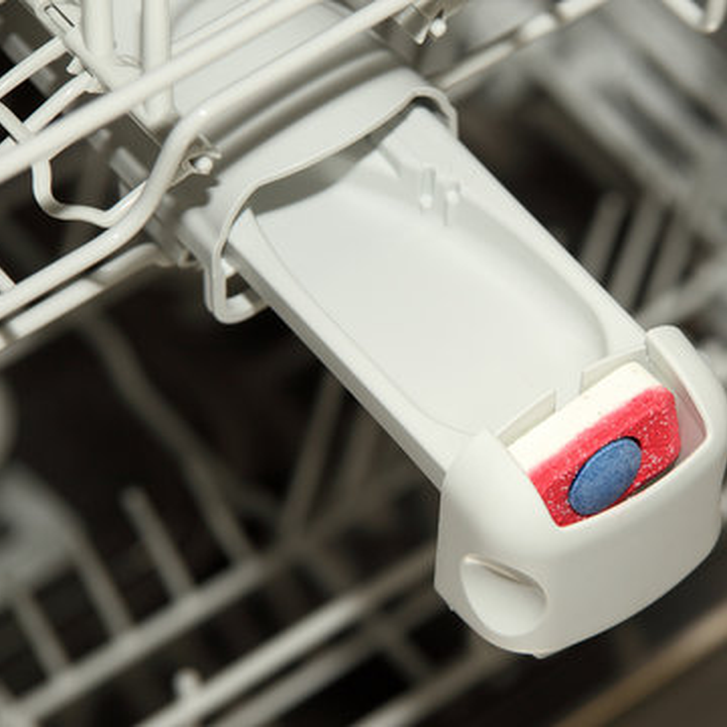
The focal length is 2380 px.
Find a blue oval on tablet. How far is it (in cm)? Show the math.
Location: (604, 477)
Opposite edges: (574, 509), (635, 441)
Span in pixels = sqrt((635 - 574)^2 + (509 - 441)^2) = 91 px
Physical span ≈ 1.9 cm
Distance = focal length * physical span / span in pixels = 2380 * 1.9 / 91 = 49.7 cm
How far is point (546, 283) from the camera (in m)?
0.514
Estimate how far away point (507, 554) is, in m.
0.476
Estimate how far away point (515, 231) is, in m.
0.513
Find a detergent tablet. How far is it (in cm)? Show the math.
Location: (600, 445)
Opposite edges: (540, 491), (669, 392)
Span in pixels = sqrt((669 - 540)^2 + (491 - 392)^2) = 163 px
Physical span ≈ 3.3 cm
Distance = focal length * physical span / span in pixels = 2380 * 3.3 / 163 = 48.2 cm
